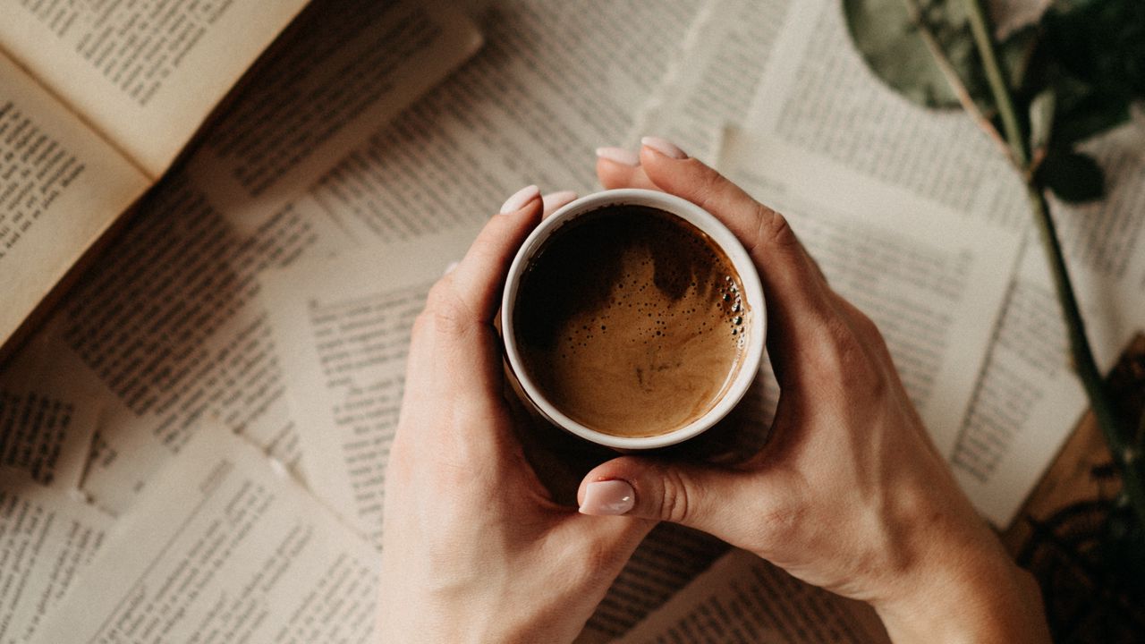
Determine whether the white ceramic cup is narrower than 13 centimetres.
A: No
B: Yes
B: Yes

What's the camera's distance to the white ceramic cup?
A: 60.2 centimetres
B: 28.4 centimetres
B: 28.4 centimetres

